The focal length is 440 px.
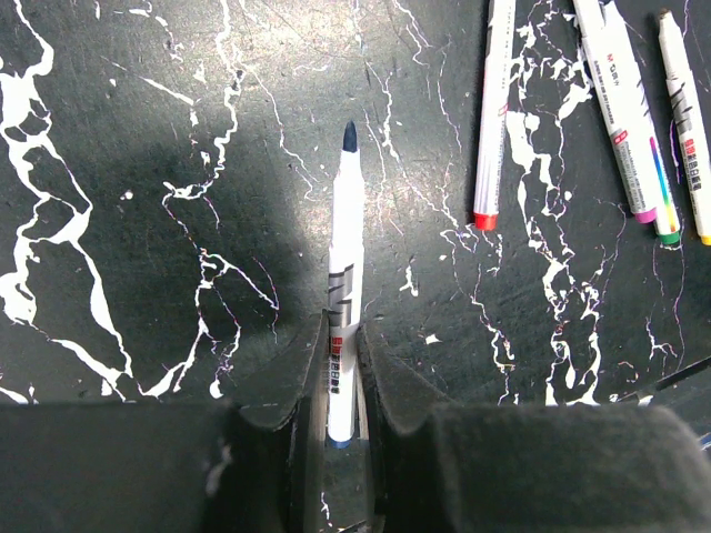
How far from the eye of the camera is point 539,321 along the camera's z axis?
23.5 centimetres

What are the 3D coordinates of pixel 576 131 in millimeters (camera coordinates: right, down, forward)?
(108, -65, 205)

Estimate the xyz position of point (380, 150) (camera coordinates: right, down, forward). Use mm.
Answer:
(14, -50, 183)

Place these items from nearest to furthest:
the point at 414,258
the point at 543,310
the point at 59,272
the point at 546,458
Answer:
the point at 546,458 < the point at 59,272 < the point at 414,258 < the point at 543,310

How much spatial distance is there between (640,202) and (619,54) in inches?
2.86

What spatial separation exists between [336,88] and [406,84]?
0.030m

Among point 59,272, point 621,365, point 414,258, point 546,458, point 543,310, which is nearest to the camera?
point 546,458

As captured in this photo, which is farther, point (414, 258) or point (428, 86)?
point (414, 258)

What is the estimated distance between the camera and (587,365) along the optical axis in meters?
0.256

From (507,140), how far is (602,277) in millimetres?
101

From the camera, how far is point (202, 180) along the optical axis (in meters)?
0.168

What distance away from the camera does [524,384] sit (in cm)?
24.7

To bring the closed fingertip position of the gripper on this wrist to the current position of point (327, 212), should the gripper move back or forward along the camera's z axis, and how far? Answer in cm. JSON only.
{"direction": "forward", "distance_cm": 3.6}

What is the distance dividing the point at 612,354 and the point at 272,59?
24.7cm

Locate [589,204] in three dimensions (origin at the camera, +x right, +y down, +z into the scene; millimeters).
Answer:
(123, -33, 220)

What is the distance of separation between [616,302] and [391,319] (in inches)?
5.39

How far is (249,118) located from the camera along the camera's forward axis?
0.165 meters

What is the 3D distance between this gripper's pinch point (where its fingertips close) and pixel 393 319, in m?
0.065

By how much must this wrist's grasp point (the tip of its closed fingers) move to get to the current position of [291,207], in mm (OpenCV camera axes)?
(-21, -45, 31)

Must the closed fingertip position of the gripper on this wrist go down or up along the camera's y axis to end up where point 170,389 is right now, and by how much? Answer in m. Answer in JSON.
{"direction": "down", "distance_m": 0.034}

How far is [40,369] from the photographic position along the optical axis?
0.173 metres

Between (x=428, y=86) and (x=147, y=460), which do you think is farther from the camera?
(x=428, y=86)

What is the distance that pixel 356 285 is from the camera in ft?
0.426

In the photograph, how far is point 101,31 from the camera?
0.474ft

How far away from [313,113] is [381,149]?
0.032 m

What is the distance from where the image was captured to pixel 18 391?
0.173 meters

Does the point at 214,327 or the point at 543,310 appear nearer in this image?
the point at 214,327
